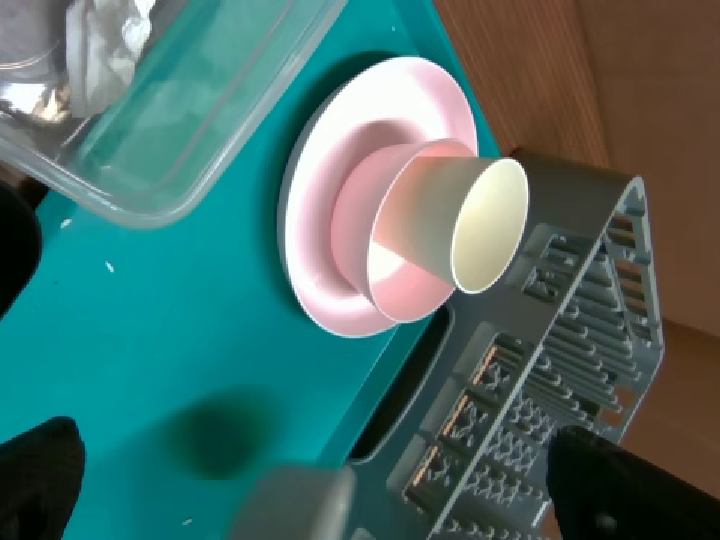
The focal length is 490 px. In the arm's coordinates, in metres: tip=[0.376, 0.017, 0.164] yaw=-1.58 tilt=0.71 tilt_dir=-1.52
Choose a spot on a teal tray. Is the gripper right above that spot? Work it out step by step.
Teal tray: pixel (168, 350)
Spot straight below the gripper: (63, 227)
Offset right in the image: about 0.041 m
Offset up in the image: about -0.082 m
Image right, in the arm's axes = (cos(yaw), sin(yaw)) = (cos(-1.58), sin(-1.58)) = (-0.009, -1.000)
Image up, in the arm's axes = (-sin(yaw), cos(yaw)) = (1.000, -0.009)
Move = offset right * image right + offset up * image up = 0.041 * (-0.009, -1.000) + (-0.082) * (1.000, -0.009) = (-0.082, -0.040) m
Target = tip + move = (0.376, 0.017) + (-0.082, -0.040) = (0.294, -0.023) m
Distance to move = sqrt((-0.082)^2 + (-0.040)^2) = 0.091 m
Lined up (within 0.02 m)? 0.091 >= 0.02, so no
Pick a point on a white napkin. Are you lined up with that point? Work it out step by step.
White napkin: pixel (108, 23)
Spot straight below the gripper: (63, 227)
Offset right in the image: about 0.019 m
Offset up in the image: about 0.079 m
Image right, in the arm's axes = (cos(yaw), sin(yaw)) = (cos(-1.58), sin(-1.58)) = (-0.009, -1.000)
Image up, in the arm's axes = (-sin(yaw), cos(yaw)) = (1.000, -0.009)
Move = offset right * image right + offset up * image up = 0.019 * (-0.009, -1.000) + 0.079 * (1.000, -0.009) = (0.079, -0.020) m
Target = tip + move = (0.376, 0.017) + (0.079, -0.020) = (0.455, -0.003) m
Distance to move = sqrt(0.079^2 + (-0.020)^2) = 0.081 m
Lined up (within 0.02 m)? 0.081 >= 0.02, so no
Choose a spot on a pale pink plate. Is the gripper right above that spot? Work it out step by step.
Pale pink plate: pixel (401, 105)
Spot straight below the gripper: (63, 227)
Offset right in the image: about 0.204 m
Offset up in the image: about 0.041 m
Image right, in the arm's axes = (cos(yaw), sin(yaw)) = (cos(-1.58), sin(-1.58)) = (-0.009, -1.000)
Image up, in the arm's axes = (-sin(yaw), cos(yaw)) = (1.000, -0.009)
Move = offset right * image right + offset up * image up = 0.204 * (-0.009, -1.000) + 0.041 * (1.000, -0.009) = (0.039, -0.204) m
Target = tip + move = (0.376, 0.017) + (0.039, -0.204) = (0.415, -0.187) m
Distance to move = sqrt(0.039^2 + (-0.204)^2) = 0.208 m
Lined up (within 0.02 m)? 0.208 >= 0.02, so no
